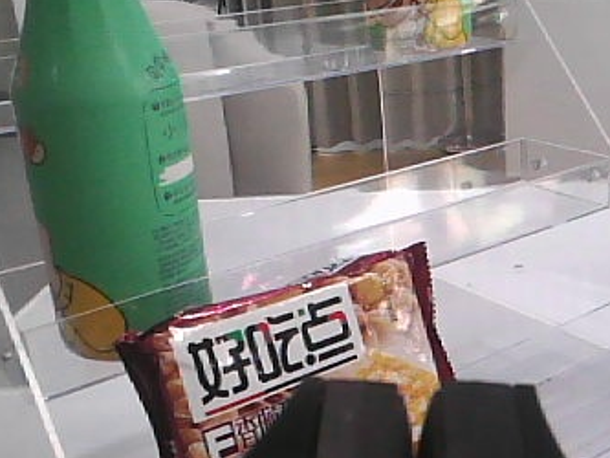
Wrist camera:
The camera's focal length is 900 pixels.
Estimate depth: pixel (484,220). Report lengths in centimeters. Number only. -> 47.6
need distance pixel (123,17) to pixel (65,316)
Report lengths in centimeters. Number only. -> 12.5
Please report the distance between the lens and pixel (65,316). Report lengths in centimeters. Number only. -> 39.1
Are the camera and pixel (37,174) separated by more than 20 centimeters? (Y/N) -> Y
